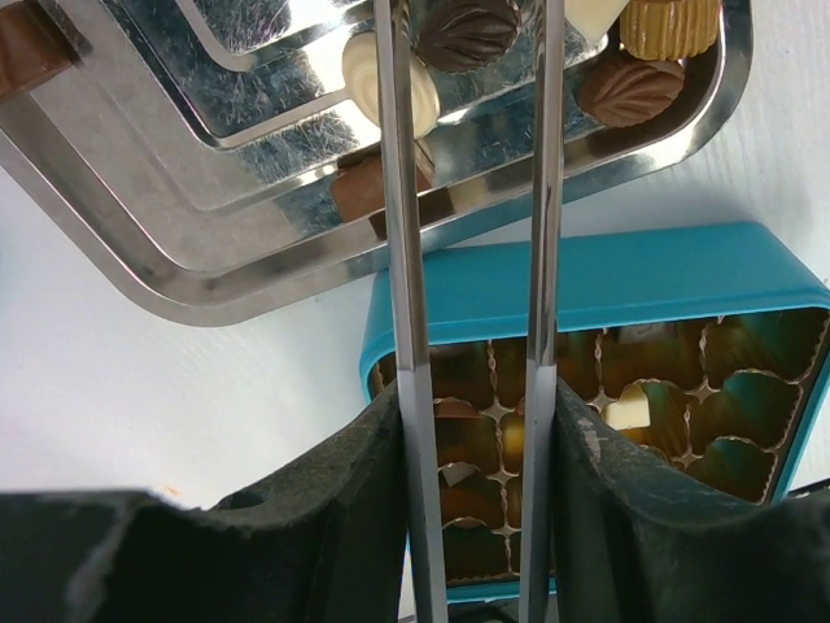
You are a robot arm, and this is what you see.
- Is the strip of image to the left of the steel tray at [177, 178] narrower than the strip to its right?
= yes
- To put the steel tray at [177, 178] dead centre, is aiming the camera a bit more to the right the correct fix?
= no
